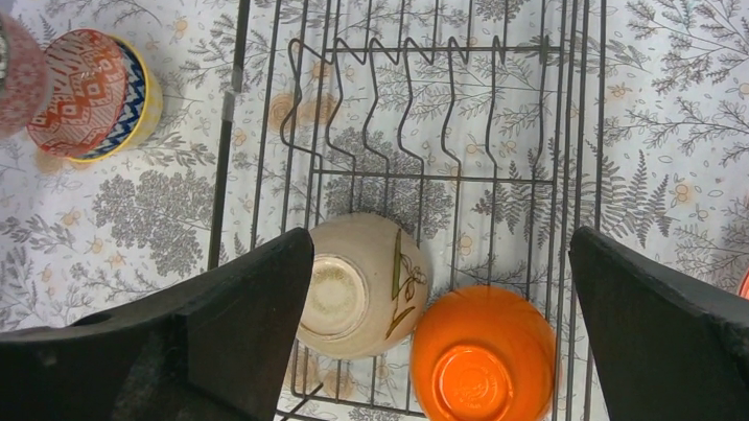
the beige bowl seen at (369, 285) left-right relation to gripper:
Left
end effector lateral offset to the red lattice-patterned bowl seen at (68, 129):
0.32 m left
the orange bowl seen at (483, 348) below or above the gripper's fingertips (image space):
Below
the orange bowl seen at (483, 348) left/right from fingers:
0.03 m right
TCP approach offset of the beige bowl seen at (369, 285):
0.06 m
